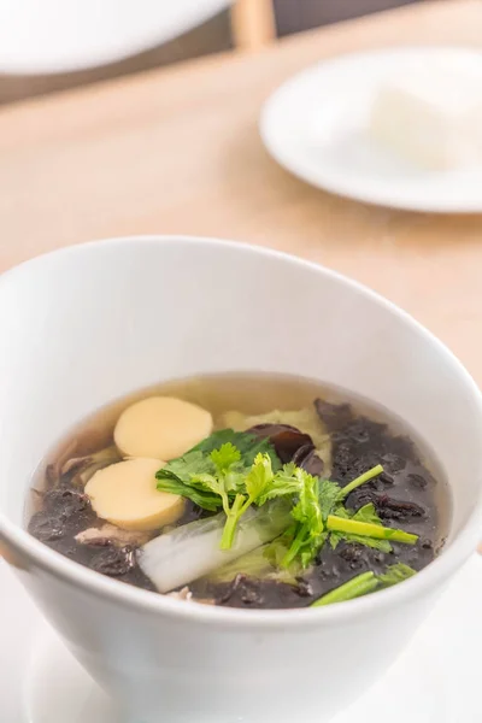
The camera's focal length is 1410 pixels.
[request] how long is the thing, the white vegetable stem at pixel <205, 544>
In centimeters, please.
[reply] 4.5 centimeters
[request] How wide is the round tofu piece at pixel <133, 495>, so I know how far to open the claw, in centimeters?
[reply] 3.0 centimeters
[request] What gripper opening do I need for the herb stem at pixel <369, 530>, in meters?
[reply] 0.004 meters
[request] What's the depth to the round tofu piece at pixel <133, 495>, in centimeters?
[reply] 43.8 centimeters
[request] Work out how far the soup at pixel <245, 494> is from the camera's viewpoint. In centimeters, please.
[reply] 40.5 centimeters
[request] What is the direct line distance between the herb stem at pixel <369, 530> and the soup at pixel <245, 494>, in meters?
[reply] 0.037 meters
